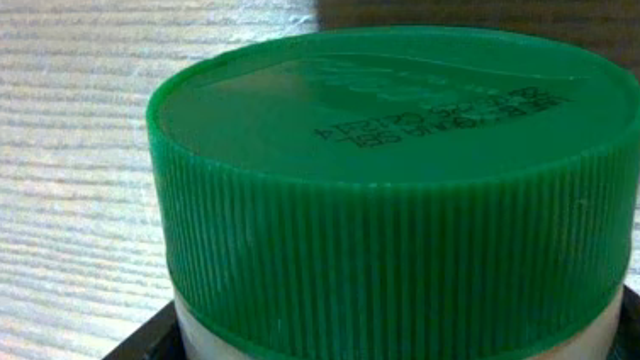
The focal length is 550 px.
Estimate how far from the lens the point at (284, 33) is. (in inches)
4.5

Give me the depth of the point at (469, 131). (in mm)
65

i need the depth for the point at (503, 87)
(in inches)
3.0

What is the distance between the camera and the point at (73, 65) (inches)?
5.4

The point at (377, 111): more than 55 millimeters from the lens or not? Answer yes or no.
yes

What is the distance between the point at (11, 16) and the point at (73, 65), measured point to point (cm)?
1.8

